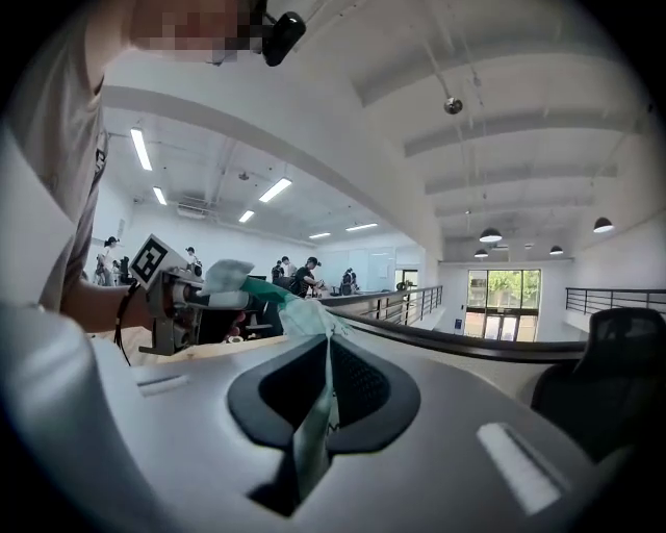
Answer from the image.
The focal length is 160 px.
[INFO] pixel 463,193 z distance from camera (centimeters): 339.3
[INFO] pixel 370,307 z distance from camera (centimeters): 212.4
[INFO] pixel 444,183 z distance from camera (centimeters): 336.5
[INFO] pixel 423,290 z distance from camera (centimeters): 380.3
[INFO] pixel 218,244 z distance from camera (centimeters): 535.1
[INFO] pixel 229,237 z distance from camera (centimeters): 564.8
